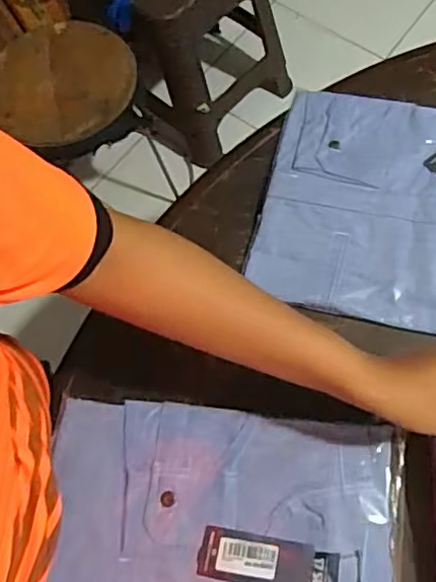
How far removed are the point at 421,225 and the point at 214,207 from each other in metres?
0.236

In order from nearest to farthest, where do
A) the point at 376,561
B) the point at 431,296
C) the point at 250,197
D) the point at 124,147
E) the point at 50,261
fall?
the point at 50,261
the point at 376,561
the point at 431,296
the point at 250,197
the point at 124,147

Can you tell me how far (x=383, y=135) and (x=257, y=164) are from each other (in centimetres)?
15.6

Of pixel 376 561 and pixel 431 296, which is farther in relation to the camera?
pixel 431 296

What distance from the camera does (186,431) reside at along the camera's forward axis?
0.605m

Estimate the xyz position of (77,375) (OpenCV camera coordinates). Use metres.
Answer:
(-0.142, 0.083, 0.686)

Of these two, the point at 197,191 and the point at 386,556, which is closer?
the point at 386,556

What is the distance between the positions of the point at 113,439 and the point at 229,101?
1.040m

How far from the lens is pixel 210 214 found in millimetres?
684

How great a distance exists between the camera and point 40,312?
1243mm

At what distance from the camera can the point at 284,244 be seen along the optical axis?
0.649 meters

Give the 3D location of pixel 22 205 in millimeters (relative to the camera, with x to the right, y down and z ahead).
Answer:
(-110, -53, 366)

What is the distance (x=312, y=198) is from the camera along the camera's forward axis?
65.3 cm

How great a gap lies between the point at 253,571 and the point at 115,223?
0.326 metres

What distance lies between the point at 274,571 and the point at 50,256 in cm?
34.3

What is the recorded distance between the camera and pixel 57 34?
46.38 inches

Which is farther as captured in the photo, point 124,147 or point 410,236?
point 124,147

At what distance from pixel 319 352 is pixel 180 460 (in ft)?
0.691

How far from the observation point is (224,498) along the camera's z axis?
0.577 meters

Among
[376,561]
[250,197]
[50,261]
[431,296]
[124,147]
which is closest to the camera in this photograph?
[50,261]

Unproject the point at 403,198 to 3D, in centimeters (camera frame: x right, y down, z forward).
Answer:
(20.6, -10.4, 63.2)

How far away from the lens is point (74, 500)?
60.2 centimetres

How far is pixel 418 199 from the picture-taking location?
626mm
